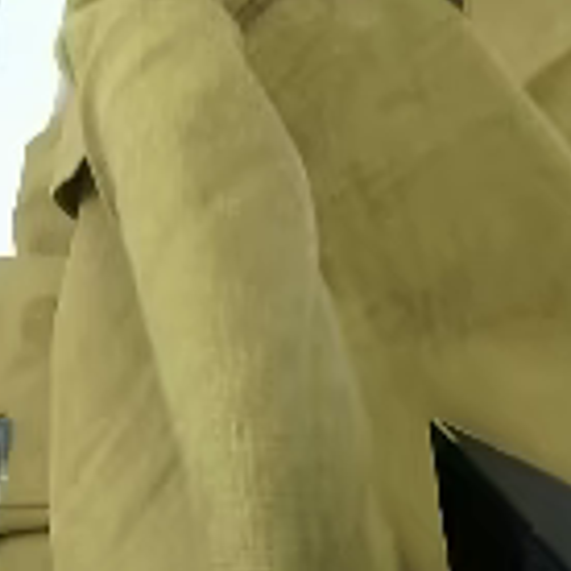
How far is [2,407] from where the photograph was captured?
16.61 inches

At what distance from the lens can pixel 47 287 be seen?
45.8 cm

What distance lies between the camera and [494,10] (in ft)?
1.512

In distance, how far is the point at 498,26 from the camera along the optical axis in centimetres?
45.4

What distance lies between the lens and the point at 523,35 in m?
0.446

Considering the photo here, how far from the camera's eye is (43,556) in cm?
37.2

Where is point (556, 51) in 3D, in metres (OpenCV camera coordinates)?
(0.118, -0.102, 0.434)

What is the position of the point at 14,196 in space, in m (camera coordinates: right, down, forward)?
(-0.165, -0.054, 0.570)

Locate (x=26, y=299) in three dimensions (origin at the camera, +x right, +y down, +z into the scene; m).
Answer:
(-0.127, 0.007, 0.458)

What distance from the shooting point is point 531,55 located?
437mm

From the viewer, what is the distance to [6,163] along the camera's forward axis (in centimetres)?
60.0

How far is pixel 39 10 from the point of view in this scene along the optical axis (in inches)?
28.67
